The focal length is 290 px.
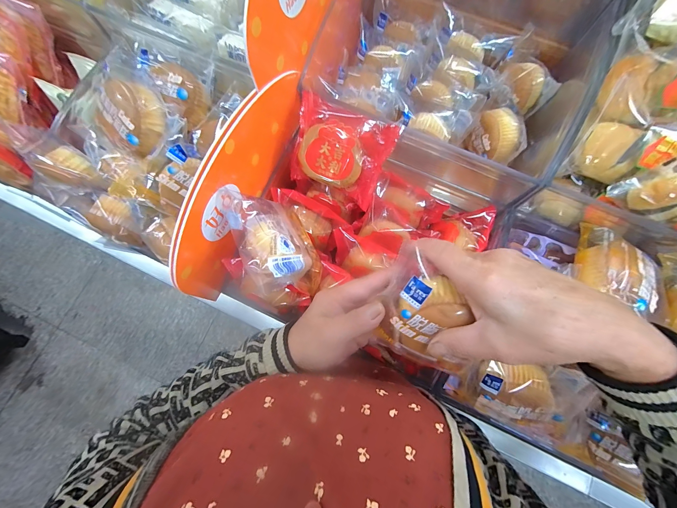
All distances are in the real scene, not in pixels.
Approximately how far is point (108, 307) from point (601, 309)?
162.7 centimetres

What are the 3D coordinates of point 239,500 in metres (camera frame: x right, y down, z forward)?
(-0.060, 0.149, 0.176)

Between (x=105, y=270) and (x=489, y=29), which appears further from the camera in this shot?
(x=105, y=270)

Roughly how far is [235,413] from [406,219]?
0.297 metres

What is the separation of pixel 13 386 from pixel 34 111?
136.8 centimetres

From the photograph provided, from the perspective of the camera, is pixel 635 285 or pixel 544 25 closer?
pixel 635 285

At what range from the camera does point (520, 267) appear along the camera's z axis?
0.190m

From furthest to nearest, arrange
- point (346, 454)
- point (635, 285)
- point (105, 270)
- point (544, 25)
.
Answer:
point (105, 270) > point (544, 25) > point (635, 285) > point (346, 454)

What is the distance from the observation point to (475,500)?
0.583 ft

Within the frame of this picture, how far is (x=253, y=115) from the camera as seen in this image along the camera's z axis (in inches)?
12.10

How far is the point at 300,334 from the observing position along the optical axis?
0.863ft

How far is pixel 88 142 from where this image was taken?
1.145ft

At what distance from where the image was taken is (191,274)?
30.8cm

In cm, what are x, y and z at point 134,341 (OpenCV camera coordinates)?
(-87.8, 37.6, 124.9)

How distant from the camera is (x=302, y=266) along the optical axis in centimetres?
28.7

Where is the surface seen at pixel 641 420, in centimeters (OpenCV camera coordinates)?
(19.0, 10.4, 18.1)

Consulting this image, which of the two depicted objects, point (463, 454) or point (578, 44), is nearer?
point (463, 454)

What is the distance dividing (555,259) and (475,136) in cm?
20.2

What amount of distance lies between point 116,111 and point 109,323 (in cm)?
128.8

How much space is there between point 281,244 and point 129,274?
1383mm

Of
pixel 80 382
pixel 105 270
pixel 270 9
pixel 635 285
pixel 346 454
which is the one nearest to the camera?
pixel 346 454

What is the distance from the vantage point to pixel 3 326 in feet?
4.039

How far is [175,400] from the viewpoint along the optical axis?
29.8 cm
